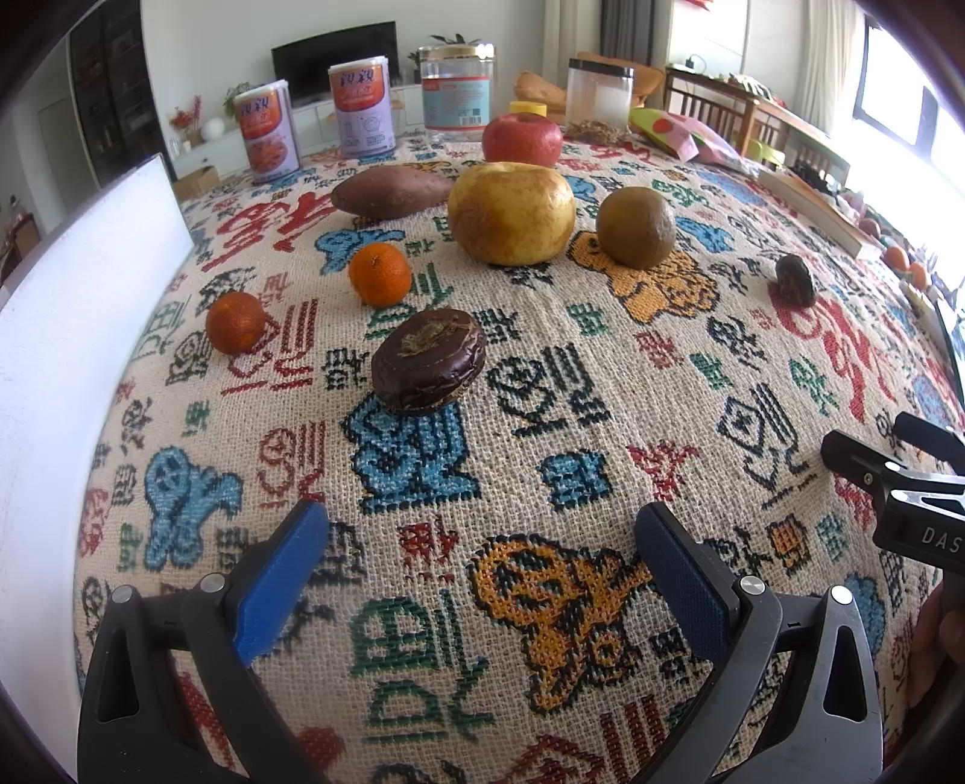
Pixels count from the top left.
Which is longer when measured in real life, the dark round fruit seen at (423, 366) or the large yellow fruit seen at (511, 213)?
large yellow fruit
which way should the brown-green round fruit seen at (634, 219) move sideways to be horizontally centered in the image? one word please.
left
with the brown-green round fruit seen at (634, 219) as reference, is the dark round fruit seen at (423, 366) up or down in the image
down
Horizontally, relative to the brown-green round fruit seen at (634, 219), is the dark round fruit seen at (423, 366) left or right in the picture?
left
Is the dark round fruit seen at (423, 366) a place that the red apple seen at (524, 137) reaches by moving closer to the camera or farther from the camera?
closer
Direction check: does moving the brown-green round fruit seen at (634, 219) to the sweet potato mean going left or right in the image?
left
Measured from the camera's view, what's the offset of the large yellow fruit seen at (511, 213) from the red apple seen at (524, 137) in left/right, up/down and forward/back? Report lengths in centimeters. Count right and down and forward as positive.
(-2.1, +11.6, -7.8)
